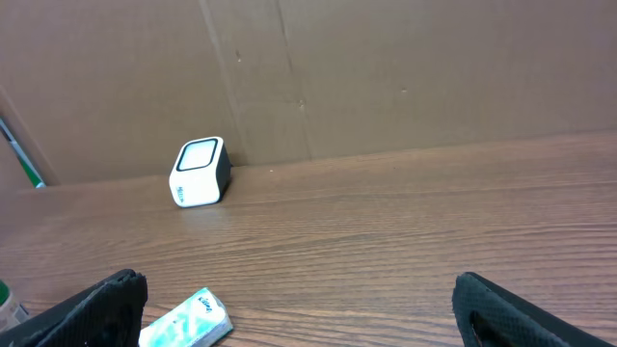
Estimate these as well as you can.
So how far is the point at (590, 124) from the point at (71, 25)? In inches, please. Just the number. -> 38.8
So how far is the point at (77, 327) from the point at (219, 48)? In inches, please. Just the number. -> 23.5
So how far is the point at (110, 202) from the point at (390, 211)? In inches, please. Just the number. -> 23.0
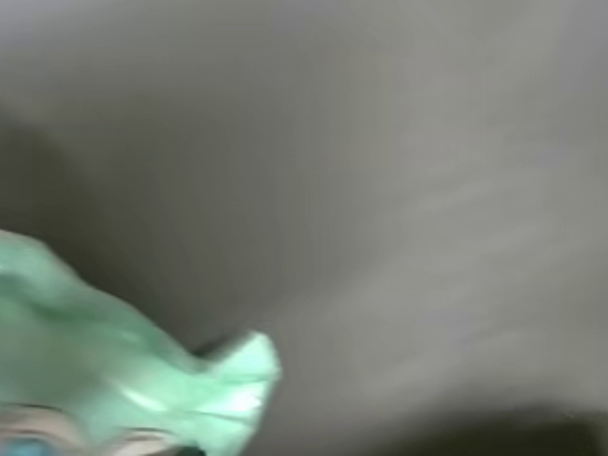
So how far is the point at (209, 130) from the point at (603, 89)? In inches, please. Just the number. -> 2.7
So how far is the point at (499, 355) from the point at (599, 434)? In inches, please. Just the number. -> 0.9
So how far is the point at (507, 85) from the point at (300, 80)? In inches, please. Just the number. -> 1.4
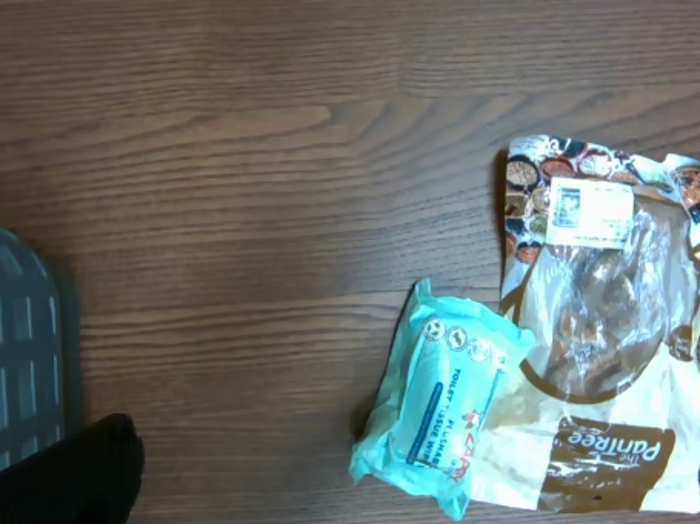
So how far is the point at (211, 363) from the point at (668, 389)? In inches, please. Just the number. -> 10.9
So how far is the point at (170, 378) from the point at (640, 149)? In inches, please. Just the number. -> 13.3
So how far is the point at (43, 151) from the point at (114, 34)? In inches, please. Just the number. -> 3.4
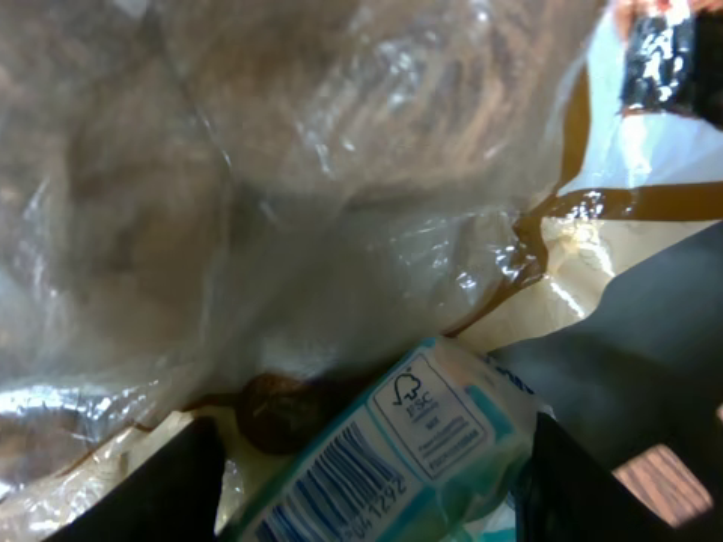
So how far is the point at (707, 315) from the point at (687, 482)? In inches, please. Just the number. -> 1.3
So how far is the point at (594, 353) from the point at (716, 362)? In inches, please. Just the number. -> 0.9
